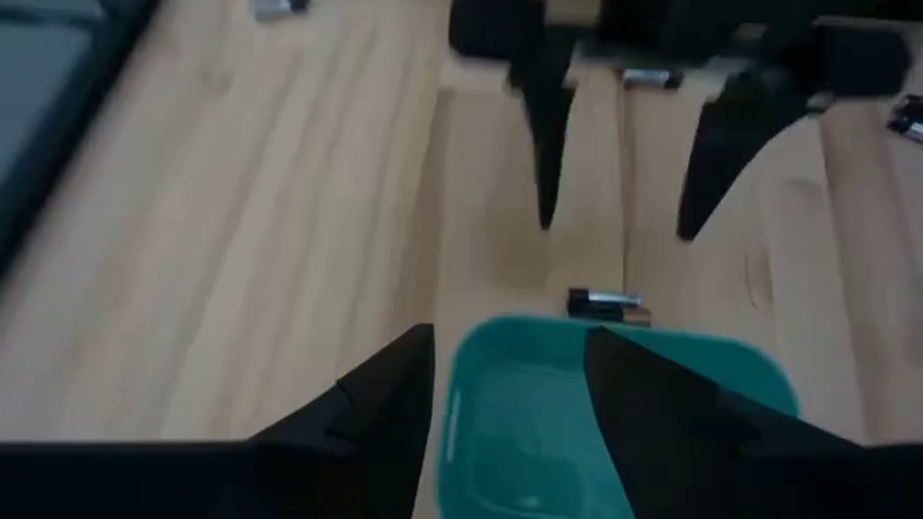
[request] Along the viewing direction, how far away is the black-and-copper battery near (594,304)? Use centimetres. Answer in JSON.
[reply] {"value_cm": 28}
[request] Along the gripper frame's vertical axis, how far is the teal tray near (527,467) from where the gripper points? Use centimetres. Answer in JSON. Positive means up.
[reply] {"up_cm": -13}
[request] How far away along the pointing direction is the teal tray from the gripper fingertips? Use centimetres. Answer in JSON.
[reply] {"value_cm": 10}
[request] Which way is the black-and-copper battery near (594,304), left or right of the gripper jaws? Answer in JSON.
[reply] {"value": "right"}
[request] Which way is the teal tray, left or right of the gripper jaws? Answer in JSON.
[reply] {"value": "right"}
